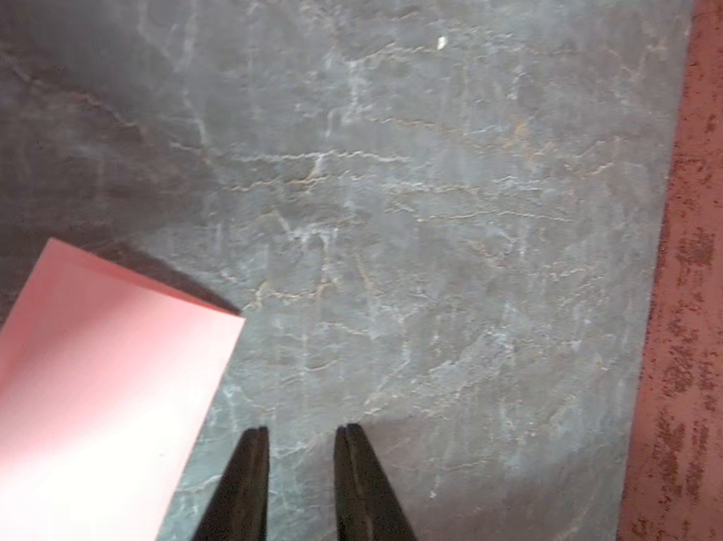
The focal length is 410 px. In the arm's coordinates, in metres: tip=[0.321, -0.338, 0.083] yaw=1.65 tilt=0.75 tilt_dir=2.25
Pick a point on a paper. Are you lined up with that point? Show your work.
Paper: at (46, 489)
Where the gripper would land, going straight down: (188, 350)
Offset right in the image ≈ -0.045 m
Offset up in the image ≈ -0.031 m
Image right, in the arm's axes = (cos(yaw), sin(yaw)) = (cos(1.65), sin(1.65)) = (-0.079, 0.997)
Image up, in the arm's axes = (-sin(yaw), cos(yaw)) = (-0.997, -0.079)
Move = offset right · image right + offset up · image up = -0.045 · (-0.079, 0.997) + (-0.031) · (-0.997, -0.079) = (0.034, -0.042) m
Target = tip + move = (0.321, -0.338) + (0.034, -0.042) = (0.355, -0.380) m
Distance to move = √(0.034² + (-0.042)²) = 0.054 m
Lined up (within 0.02 m)? 0.054 ≥ 0.02, so no
